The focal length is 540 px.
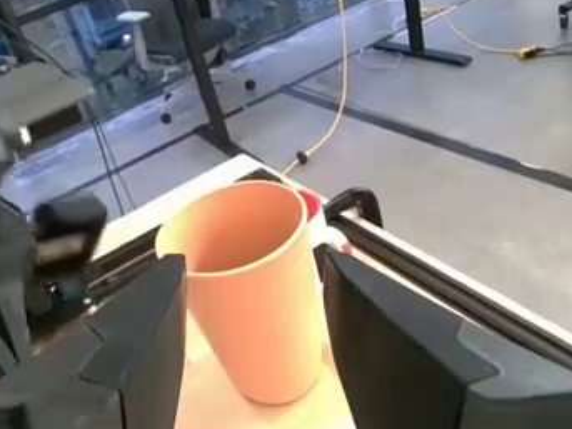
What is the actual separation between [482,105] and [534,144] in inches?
18.57

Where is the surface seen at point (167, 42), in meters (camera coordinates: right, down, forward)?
(-0.781, -1.136, 3.450)

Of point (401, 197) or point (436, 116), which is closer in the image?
point (401, 197)

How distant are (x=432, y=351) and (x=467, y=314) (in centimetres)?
52.9

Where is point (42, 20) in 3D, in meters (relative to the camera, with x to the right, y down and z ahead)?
(-1.739, -1.386, 3.603)

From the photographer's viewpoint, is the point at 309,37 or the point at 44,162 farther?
the point at 309,37

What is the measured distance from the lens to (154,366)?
0.237 ft

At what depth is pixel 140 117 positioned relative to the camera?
389.1 cm

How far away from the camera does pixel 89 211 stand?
298mm

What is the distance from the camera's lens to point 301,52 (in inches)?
165.54

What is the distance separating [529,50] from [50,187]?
2.96 meters

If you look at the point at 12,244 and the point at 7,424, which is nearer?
the point at 7,424

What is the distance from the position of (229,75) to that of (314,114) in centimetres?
122.9

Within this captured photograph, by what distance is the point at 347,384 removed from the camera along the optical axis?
98 millimetres

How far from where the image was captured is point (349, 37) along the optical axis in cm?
423.7

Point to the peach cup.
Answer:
(249,282)

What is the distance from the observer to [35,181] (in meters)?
3.40

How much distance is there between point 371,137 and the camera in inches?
112.41
